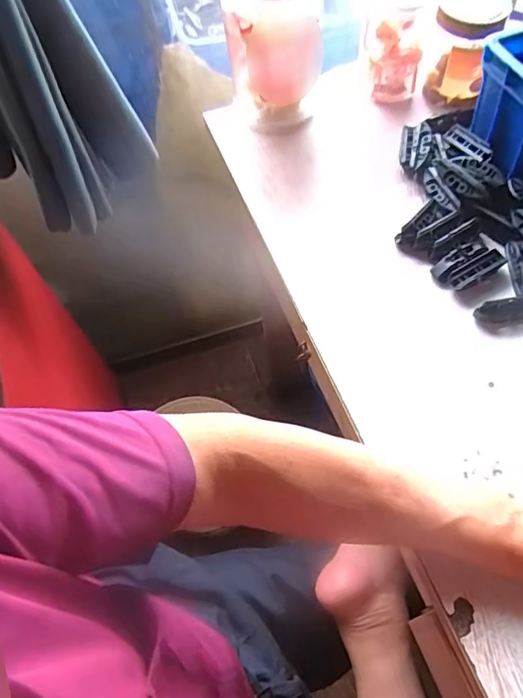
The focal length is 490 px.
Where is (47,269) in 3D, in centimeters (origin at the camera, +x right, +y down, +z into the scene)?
(-53.0, -19.0, 132.5)

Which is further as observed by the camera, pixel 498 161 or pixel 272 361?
pixel 272 361

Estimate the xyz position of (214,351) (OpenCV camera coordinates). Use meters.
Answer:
(-0.131, 0.015, 1.444)

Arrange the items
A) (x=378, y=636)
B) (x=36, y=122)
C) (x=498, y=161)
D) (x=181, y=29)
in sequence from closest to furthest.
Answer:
(x=378, y=636) → (x=498, y=161) → (x=36, y=122) → (x=181, y=29)

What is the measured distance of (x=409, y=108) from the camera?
27.12 inches

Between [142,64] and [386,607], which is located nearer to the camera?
[386,607]

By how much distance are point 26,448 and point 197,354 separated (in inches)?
47.09

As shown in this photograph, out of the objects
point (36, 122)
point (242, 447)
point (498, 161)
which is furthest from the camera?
point (36, 122)

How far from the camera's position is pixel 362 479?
0.340 m

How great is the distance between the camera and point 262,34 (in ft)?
1.935

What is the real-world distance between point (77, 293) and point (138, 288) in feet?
0.520

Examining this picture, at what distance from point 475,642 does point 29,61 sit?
76.1 centimetres

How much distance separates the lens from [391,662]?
48.5 cm

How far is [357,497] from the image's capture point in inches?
13.32

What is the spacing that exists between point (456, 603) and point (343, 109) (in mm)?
596

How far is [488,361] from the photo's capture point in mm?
461

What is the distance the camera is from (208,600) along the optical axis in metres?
0.479

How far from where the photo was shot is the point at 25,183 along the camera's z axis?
792mm

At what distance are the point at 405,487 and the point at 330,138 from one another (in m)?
0.473

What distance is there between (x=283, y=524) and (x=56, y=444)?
0.551 feet

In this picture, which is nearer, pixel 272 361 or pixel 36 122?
pixel 36 122

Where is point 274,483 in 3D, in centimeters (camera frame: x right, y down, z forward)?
(1.0, 9.6, 33.5)

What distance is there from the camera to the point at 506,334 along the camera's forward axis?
471 millimetres
